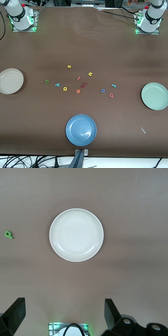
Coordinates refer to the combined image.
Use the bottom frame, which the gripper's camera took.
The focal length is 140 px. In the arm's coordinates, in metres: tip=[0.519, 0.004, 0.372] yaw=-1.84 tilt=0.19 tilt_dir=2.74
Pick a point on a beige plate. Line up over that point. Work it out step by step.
Beige plate: pixel (76, 235)
Going straight down, the gripper lands at: (73, 239)
Offset right in the picture ~ 0.010 m
Offset up in the picture ~ 0.016 m
Picture right, in the arm's axes = (cos(yaw), sin(yaw)) = (cos(-1.84), sin(-1.84)) = (-0.266, -0.964)
Picture up, in the arm's axes = (-sin(yaw), cos(yaw)) = (0.964, -0.266)
Move = offset right * picture right + offset up * picture up = 0.010 * (-0.266, -0.964) + 0.016 * (0.964, -0.266) = (0.013, -0.014) m
Goal = tip + move = (0.519, 0.004) + (0.013, -0.014) = (0.532, -0.010) m
Distance to move = sqrt(0.013**2 + (-0.014)**2) = 0.019 m
Lined up before the move (within 0.02 m)? 0.019 < 0.02, so yes
